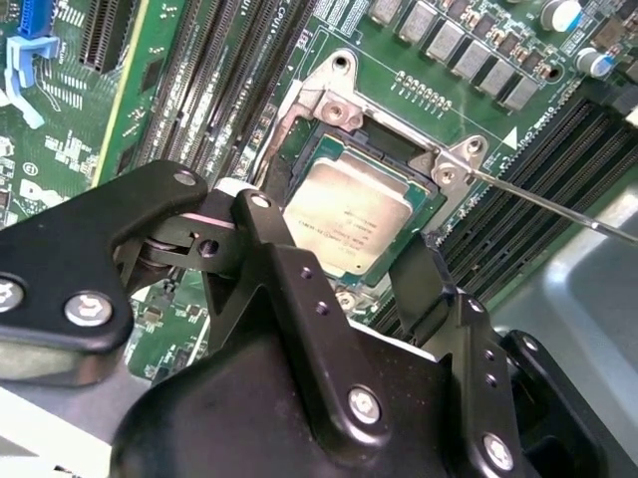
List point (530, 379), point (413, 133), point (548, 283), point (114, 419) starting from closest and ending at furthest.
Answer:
point (114, 419)
point (530, 379)
point (413, 133)
point (548, 283)

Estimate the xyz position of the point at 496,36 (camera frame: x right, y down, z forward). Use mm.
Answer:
(55, -61, 119)

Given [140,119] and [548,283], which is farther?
[548,283]

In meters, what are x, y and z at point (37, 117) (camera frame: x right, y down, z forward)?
(-0.086, -0.037, 0.120)

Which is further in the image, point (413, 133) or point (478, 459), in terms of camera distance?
point (413, 133)

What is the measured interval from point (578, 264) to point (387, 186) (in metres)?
0.090

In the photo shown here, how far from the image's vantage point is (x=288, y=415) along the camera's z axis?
6.2 cm

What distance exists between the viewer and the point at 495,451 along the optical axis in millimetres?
68

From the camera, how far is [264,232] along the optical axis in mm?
98

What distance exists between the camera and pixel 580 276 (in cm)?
15.9

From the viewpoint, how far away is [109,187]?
0.284ft

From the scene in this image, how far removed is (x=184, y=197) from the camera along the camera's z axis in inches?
3.81

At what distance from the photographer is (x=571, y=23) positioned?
11.2 centimetres

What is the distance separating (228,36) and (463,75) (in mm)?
74

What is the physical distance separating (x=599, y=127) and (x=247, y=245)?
12.6 centimetres

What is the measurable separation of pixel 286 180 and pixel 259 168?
0.035ft

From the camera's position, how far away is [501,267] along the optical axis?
0.170 meters

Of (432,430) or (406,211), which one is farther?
(406,211)

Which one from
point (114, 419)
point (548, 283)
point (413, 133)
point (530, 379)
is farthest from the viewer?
point (548, 283)

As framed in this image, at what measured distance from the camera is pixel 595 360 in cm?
13.8

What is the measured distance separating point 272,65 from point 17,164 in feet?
0.336

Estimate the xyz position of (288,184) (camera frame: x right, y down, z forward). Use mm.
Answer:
(-11, -19, 147)

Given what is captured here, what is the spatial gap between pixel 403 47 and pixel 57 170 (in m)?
0.131
